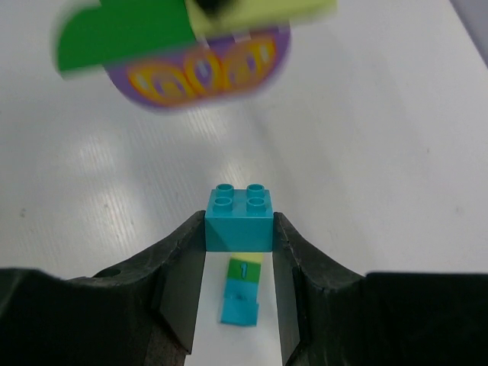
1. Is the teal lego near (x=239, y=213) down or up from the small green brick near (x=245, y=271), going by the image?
up
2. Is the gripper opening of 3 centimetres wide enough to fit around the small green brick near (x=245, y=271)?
yes
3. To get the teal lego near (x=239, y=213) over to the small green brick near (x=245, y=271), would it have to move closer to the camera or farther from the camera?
farther
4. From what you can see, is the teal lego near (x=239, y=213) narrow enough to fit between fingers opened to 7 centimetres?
yes
